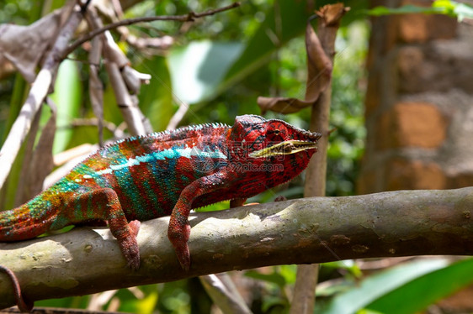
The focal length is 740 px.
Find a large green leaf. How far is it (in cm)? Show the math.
Location: (200, 68)
Opposite edges: (173, 91), (235, 42)
Size in the image = sqrt((235 - 173)^2 + (91 - 42)^2) = 79 px
True size ≈ 7.1 cm
Depth = focal length * true size / size in the image = 740 * 7.1 / 79 = 66.5 cm
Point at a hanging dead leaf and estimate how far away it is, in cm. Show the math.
Location: (313, 79)
Opposite edges: (282, 112), (323, 50)
Size in the image = sqrt((323 - 282)^2 + (112 - 50)^2) = 74 px
True size ≈ 4.1 cm
Depth = focal length * true size / size in the image = 740 * 4.1 / 74 = 41.0 cm
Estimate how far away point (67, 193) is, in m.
0.38
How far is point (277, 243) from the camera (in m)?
0.32
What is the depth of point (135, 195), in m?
0.38
